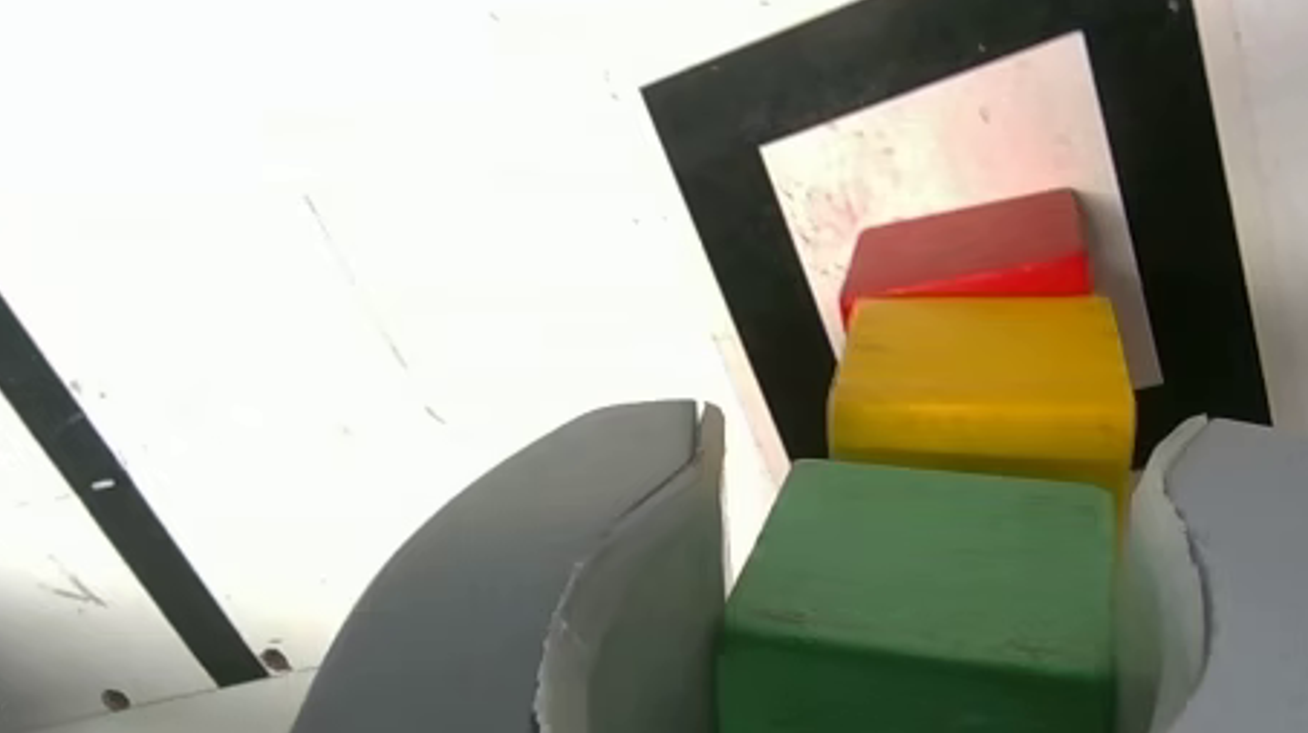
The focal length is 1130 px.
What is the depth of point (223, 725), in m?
0.338
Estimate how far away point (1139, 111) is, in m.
0.201
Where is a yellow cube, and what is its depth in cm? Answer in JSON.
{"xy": [951, 385], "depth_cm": 15.8}
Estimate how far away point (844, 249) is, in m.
0.224
